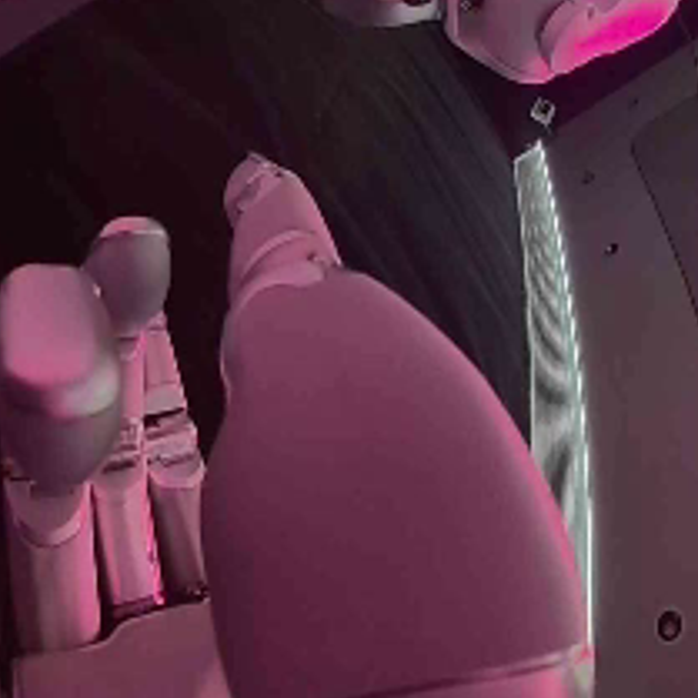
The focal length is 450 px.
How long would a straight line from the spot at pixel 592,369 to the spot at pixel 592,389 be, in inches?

~2.7 in

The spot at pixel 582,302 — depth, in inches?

~68.3 in

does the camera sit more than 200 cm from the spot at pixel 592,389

nope

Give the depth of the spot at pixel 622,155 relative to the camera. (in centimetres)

~192.1 cm

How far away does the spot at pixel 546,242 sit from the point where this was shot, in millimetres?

~2037 mm

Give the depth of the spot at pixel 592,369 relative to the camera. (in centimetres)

~155.9 cm

